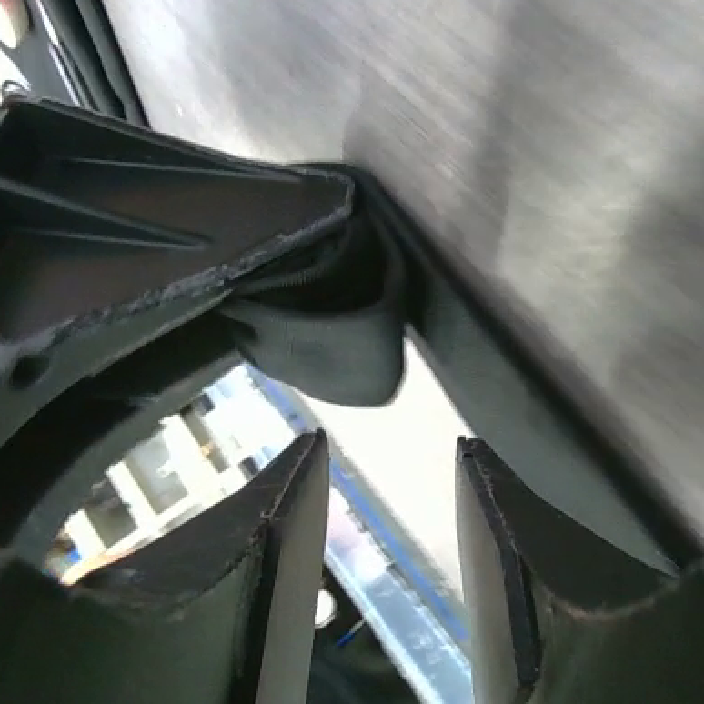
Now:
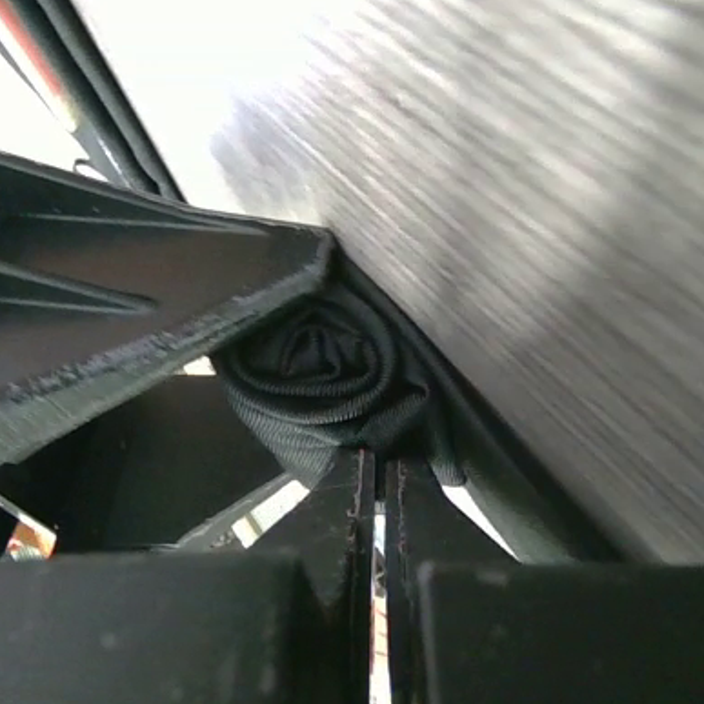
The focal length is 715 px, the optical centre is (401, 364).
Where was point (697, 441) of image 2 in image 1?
[697, 271]
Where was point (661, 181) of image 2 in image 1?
out of view
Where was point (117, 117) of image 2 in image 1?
[93, 30]
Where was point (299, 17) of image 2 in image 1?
out of view
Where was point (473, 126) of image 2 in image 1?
[558, 21]
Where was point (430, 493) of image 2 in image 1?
on the gripper
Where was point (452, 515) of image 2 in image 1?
on the gripper
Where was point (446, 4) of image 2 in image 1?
out of view
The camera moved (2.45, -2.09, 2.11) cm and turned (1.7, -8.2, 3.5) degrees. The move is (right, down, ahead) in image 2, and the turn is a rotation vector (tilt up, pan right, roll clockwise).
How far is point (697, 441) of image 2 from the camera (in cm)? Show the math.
Same point in image 1: (697, 271)
Lens distortion: small
Without the rotation = (697, 271) rotated by (-1.7, 8.2, -3.5) degrees = (818, 264)
Parallax in y = 264 − 441 = -177 px
Pixels from centre = 264 − 364 = -100 px
Depth = (focal length × move down − pixels from centre × move ahead) / parallax = (715 × (-2.09) − (-100) × 2.11) / (-177) = (-1494.35 − (-211)) / (-177) = -1283.35 / (-177) = 7.3 cm
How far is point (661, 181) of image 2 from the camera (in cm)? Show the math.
Same point in image 1: out of view, so can't triangulate
Depth ≈ 5.4 cm
